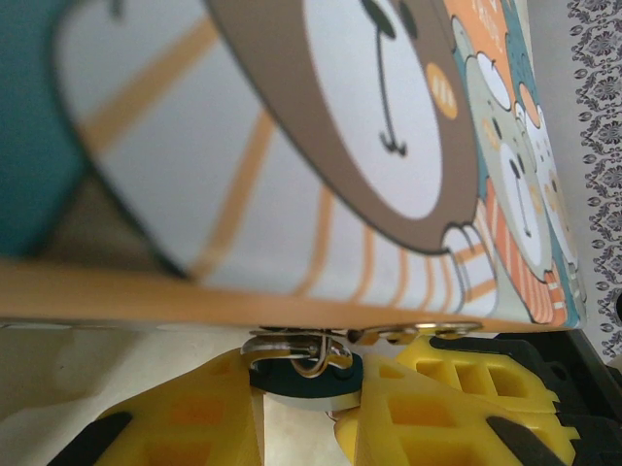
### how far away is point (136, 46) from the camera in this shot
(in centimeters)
3.8 centimeters

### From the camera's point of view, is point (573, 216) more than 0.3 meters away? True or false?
True

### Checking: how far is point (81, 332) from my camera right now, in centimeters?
9.4 centimeters

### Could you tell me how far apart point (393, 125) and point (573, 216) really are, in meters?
0.606 meters

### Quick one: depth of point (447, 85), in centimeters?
8.6 centimeters

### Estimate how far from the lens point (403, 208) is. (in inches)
2.5 inches

